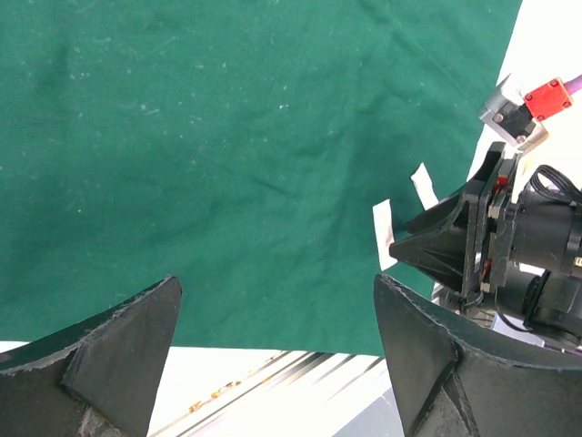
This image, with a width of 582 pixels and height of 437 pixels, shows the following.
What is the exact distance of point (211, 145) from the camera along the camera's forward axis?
0.23 meters

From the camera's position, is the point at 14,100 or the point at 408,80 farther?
the point at 408,80

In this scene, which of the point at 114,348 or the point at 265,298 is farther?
the point at 265,298

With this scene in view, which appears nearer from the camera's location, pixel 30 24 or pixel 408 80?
pixel 30 24

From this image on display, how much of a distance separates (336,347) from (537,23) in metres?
0.49

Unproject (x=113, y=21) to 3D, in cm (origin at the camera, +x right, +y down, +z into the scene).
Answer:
(-9.9, -10.7, 18.8)

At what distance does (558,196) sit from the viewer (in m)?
0.25

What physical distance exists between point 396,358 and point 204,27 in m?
0.21

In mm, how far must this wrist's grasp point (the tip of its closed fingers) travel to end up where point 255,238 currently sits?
121

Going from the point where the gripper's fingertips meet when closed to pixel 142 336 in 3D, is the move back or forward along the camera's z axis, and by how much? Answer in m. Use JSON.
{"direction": "back", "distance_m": 0.039}

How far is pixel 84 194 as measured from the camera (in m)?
0.20

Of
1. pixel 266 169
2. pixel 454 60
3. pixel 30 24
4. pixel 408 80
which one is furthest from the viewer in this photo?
pixel 454 60

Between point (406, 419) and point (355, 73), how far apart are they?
0.26 m

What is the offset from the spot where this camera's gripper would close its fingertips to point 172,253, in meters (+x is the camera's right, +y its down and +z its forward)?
(-0.073, -0.003, 0.083)

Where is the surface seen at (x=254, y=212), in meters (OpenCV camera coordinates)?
(-0.032, -0.006, 0.262)

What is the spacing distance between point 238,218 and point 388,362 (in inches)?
6.19

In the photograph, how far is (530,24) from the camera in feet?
1.48

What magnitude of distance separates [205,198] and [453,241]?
0.20m

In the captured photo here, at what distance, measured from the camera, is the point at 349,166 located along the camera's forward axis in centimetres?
30.9

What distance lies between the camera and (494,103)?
219 millimetres

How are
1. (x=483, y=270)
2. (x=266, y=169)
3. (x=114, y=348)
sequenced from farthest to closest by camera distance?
(x=483, y=270) > (x=266, y=169) > (x=114, y=348)

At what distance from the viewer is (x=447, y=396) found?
0.08m

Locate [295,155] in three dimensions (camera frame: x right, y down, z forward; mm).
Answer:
(-1, -51, 274)

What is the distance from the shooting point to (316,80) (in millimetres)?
272

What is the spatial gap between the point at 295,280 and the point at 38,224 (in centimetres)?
18.1

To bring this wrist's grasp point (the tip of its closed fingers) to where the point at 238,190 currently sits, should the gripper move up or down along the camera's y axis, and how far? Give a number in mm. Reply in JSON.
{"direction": "up", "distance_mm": 46}

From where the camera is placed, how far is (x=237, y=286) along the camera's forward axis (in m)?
0.26
